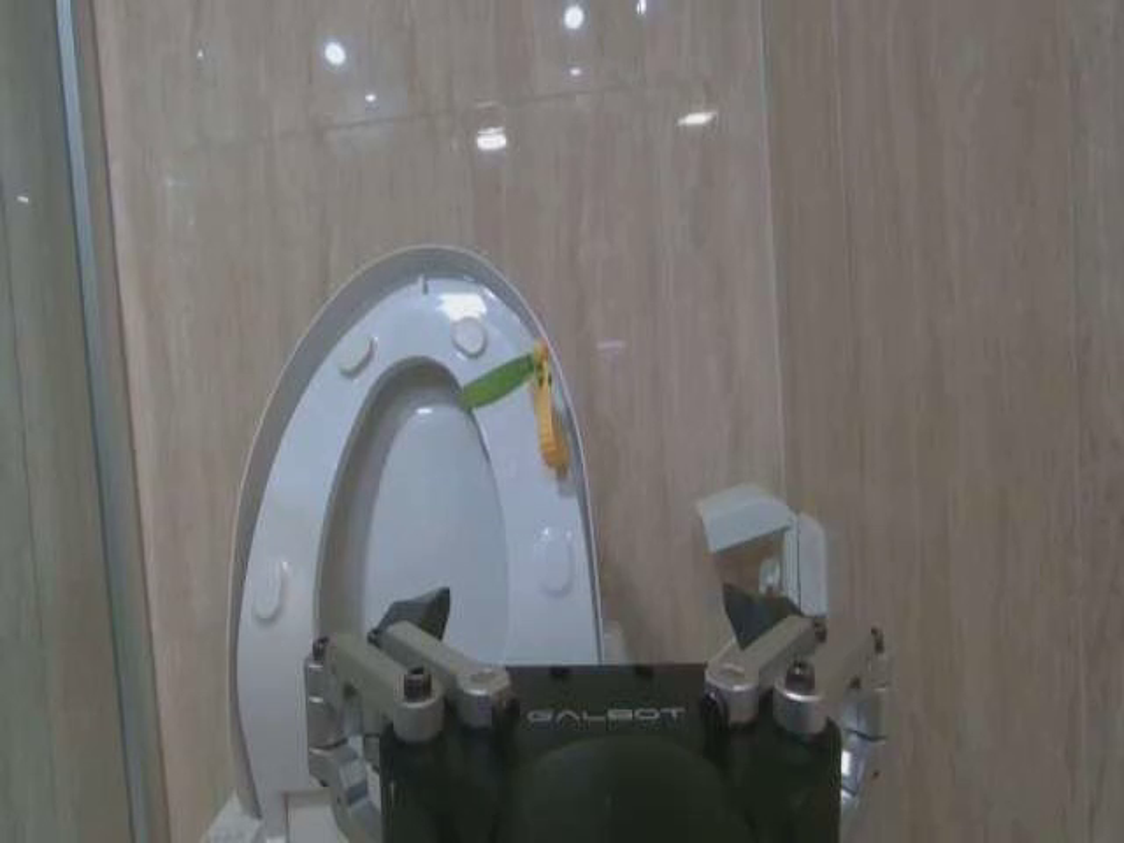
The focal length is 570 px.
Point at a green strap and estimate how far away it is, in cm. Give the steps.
Location: (504, 378)
Opposite edges: (463, 403), (533, 363)
Size in pixels = sqrt((533 - 463)^2 + (403 - 363)^2) = 81 px
Actual size ≈ 8.2 cm
Depth = focal length * actual size / size in pixels = 570 * 8.2 / 81 = 57.7 cm
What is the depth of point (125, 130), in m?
0.943
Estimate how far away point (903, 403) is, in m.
0.524
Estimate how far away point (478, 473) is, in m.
0.636
